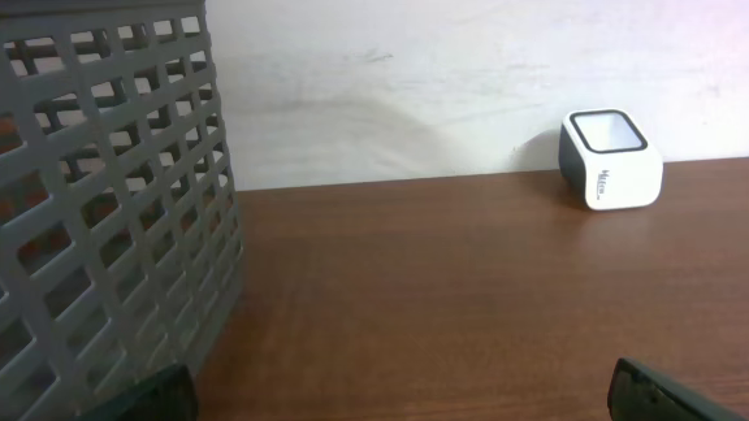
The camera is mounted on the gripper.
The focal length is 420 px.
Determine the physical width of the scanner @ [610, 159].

It measures about 11.9 cm.

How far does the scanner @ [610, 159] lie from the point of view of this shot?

Roughly 48.1 cm.

